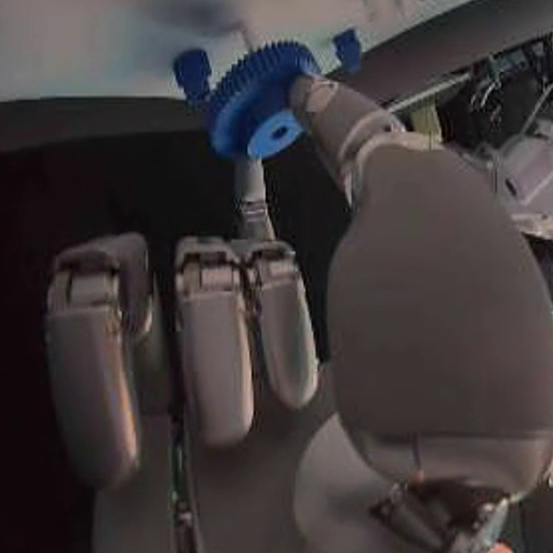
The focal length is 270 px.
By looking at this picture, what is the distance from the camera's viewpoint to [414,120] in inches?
65.55

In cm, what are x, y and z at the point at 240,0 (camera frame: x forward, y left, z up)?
(10.5, 2.3, 10.9)

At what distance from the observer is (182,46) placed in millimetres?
124

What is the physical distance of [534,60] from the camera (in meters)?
0.378

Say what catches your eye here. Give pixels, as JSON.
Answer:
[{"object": "gear", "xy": [262, 98]}]

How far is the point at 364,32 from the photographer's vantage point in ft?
0.577

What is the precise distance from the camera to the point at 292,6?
0.122 m

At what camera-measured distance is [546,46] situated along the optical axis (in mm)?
334

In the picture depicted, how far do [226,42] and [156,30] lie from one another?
0.162ft

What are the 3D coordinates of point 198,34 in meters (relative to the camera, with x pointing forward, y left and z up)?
(0.119, 0.047, 0.102)

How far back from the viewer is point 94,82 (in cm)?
11.6

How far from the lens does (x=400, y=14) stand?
0.505 feet
